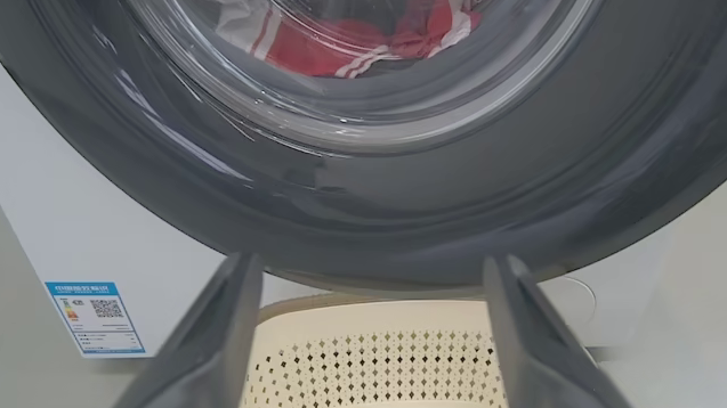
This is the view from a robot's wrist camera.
Input: As seen in the photo, which lies farther from the camera: the surface at (506, 143) or the surface at (153, 272)?
Output: The surface at (153, 272)
Input: how far away is the surface at (497, 106) from the surface at (153, 272)
(Unit: inches)
Output: 12.1 inches
Input: Say how far the surface at (506, 143) is from the surface at (77, 355). (Unit: inches)
Output: 18.7 inches
Input: Is the distance from the camera to the surface at (295, 364) smaller than the distance from the camera to the surface at (373, 104)?
Output: No
Input: I'd like to know how much farther the surface at (77, 355) is than the surface at (618, 300) from where the camera is. (Unit: inches)
Output: 3.4 inches
